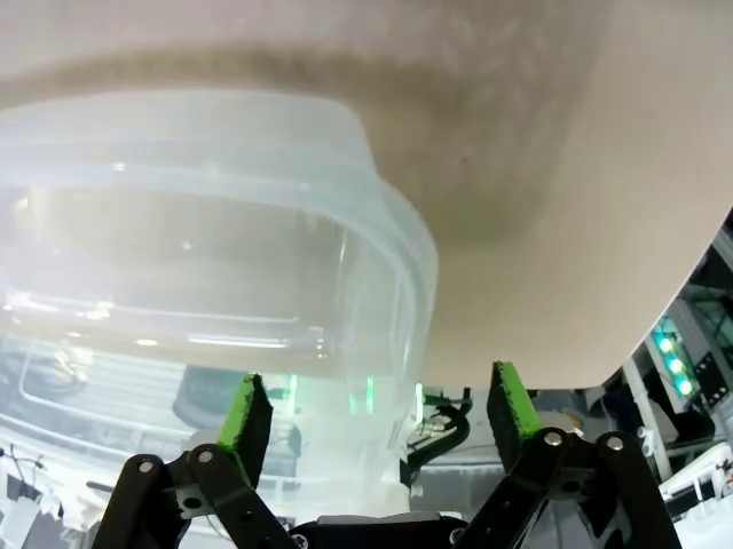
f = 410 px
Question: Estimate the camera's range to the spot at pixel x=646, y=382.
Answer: 168.9 centimetres.

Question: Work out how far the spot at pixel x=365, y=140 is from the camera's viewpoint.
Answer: 17.1 centimetres.

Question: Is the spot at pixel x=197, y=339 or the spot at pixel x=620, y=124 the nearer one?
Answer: The spot at pixel x=620, y=124.

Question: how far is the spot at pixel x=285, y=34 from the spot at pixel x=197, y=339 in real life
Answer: 20.3 centimetres.

